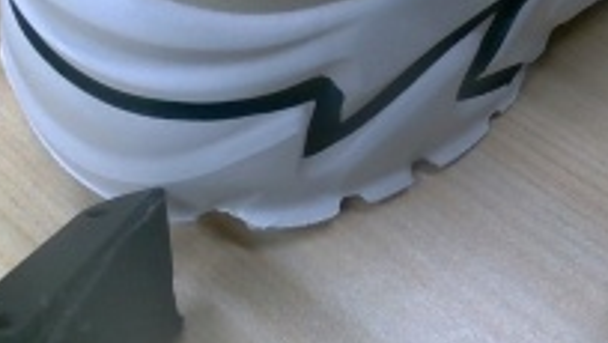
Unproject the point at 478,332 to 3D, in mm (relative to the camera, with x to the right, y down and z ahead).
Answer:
(27, 25, 98)

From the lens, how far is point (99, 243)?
0.076 m

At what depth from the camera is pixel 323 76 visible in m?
0.088

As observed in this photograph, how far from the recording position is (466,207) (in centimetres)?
10.8

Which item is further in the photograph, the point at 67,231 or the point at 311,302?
the point at 311,302

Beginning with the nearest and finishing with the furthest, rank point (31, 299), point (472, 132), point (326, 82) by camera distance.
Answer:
1. point (31, 299)
2. point (326, 82)
3. point (472, 132)

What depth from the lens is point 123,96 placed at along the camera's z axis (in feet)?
0.300

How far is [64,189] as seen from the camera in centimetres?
11.8

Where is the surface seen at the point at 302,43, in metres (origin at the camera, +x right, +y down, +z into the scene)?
(0.000, -0.016, 0.084)

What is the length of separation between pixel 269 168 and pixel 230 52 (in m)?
0.020

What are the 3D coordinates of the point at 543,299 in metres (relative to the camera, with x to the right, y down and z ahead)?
(0.038, 0.020, 0.099)

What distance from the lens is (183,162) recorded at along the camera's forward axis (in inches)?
3.74

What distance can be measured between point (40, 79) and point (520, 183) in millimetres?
78

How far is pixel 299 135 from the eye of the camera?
9.2 centimetres

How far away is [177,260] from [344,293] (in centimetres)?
2.8

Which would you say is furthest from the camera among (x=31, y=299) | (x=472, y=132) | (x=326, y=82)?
(x=472, y=132)

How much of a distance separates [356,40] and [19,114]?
0.073 m

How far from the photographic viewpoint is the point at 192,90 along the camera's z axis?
3.42 inches

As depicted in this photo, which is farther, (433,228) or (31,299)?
(433,228)

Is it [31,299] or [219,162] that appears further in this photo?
[219,162]

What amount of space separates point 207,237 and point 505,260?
0.163ft

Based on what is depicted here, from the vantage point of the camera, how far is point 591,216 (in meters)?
0.105

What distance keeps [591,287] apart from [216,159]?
6.2 centimetres
